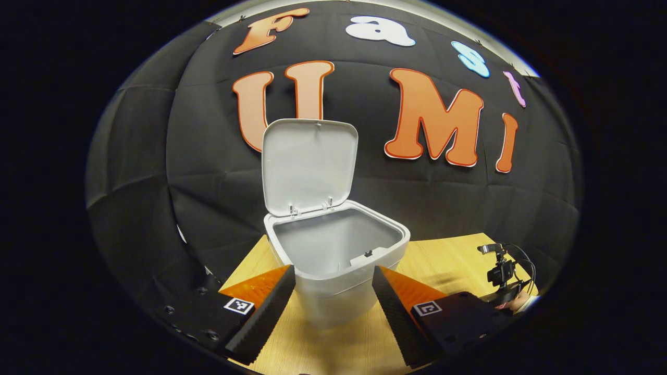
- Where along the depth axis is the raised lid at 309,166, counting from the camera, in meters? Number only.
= 0.318
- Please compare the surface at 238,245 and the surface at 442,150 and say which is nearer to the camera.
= surface at 442,150
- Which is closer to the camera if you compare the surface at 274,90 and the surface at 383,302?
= surface at 383,302
